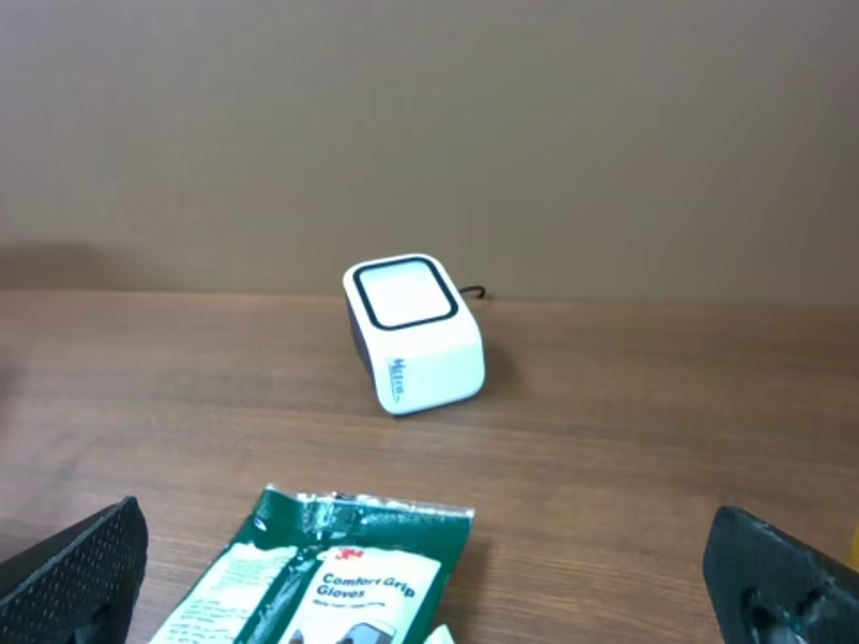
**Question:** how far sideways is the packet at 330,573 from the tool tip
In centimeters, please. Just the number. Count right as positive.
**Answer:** -4.9

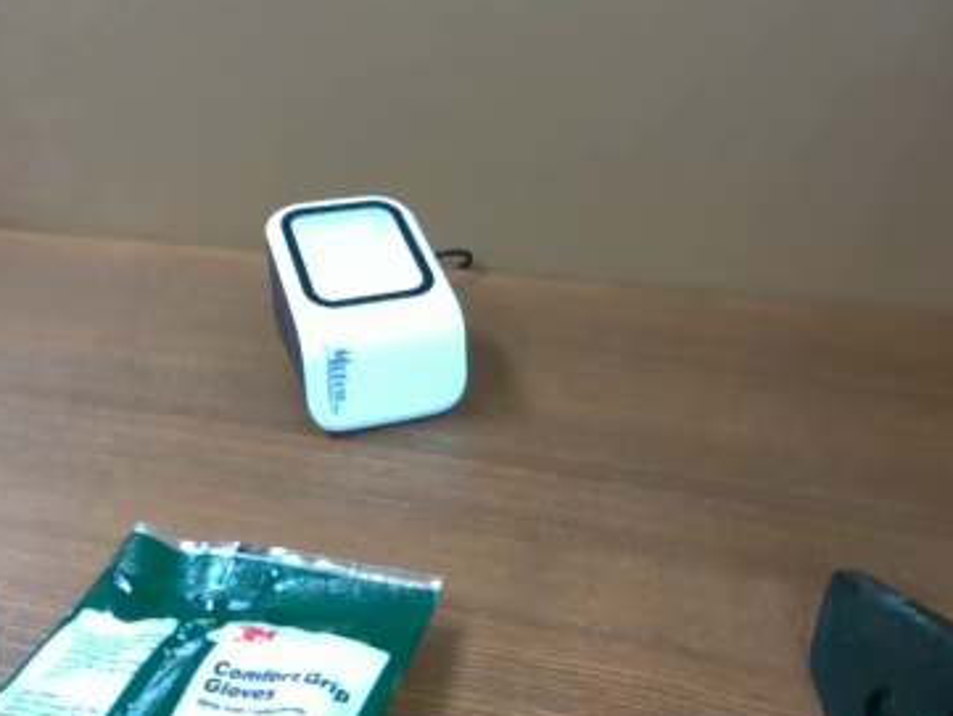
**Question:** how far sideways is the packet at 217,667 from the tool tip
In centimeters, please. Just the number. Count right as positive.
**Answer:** -6.3

